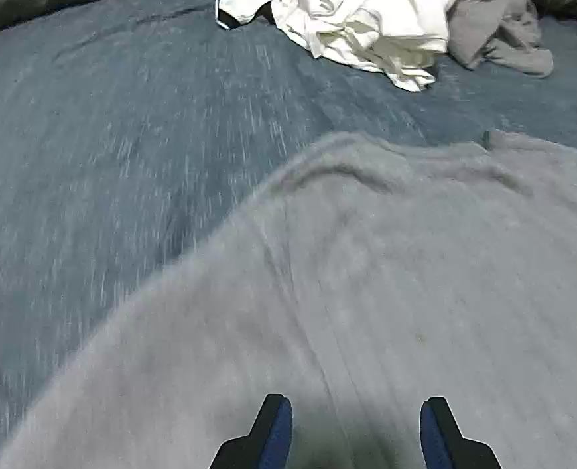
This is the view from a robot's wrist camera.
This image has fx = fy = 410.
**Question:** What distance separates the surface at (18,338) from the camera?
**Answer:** About 0.228 metres.

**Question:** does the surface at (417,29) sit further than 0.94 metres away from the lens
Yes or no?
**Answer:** No.

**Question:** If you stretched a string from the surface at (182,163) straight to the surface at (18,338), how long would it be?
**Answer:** About 0.185 metres.

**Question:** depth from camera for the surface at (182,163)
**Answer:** About 0.328 metres.

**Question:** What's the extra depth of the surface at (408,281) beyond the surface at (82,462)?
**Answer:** About 0.086 metres.

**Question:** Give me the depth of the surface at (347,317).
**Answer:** About 0.246 metres.

